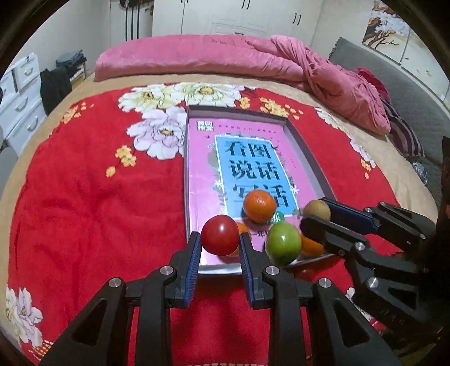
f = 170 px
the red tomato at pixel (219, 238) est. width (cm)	2.6
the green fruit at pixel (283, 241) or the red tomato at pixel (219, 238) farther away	green fruit
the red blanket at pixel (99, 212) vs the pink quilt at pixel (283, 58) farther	pink quilt
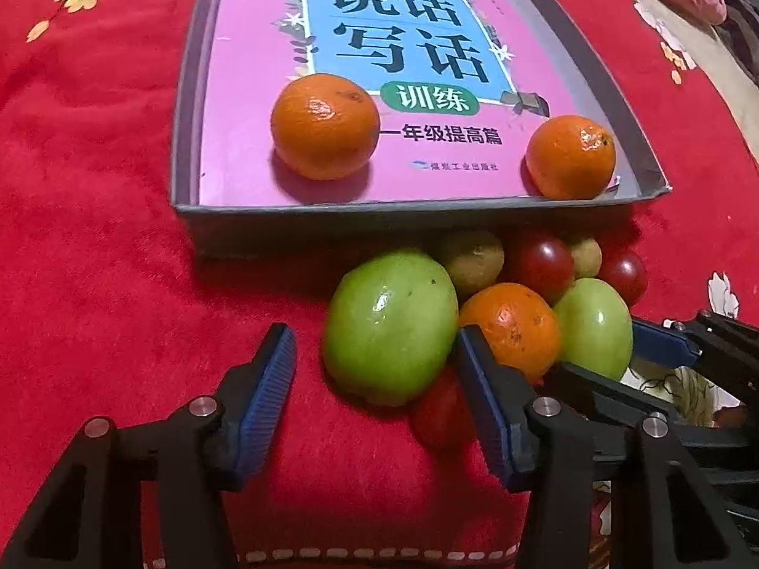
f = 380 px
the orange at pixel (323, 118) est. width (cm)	3.7
